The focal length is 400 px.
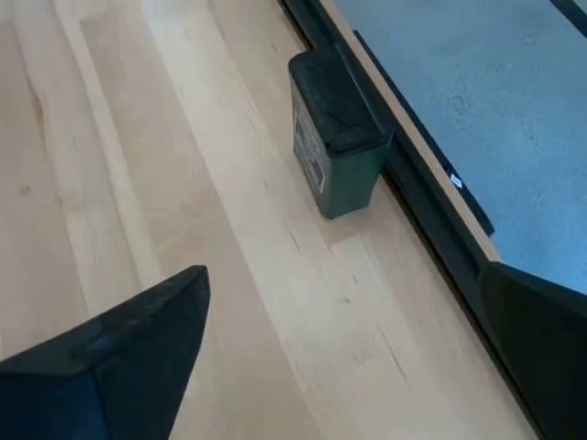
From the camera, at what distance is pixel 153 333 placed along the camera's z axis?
7.3 cm

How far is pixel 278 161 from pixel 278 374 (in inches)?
5.07

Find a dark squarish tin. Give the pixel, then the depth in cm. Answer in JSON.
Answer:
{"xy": [335, 131], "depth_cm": 17.2}

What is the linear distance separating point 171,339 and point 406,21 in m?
1.497

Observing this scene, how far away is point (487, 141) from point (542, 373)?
4.051ft

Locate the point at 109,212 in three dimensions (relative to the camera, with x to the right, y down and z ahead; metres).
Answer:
(-0.115, -0.005, 0.251)

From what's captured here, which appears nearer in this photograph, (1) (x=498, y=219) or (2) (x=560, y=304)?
(2) (x=560, y=304)

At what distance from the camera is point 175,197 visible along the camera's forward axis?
0.830ft

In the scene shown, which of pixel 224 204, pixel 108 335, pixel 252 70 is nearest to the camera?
pixel 108 335

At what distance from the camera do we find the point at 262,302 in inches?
8.91

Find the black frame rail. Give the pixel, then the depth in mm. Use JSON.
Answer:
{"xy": [427, 183], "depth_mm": 228}

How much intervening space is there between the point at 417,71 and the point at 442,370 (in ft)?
4.045

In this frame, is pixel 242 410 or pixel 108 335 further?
pixel 242 410

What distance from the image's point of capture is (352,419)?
0.203 metres

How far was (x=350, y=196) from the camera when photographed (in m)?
0.218

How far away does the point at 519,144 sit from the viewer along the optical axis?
1156 millimetres

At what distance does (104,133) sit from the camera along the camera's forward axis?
273mm

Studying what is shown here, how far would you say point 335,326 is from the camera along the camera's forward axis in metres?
0.220

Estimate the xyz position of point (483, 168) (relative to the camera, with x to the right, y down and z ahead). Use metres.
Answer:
(0.550, -0.150, 1.132)
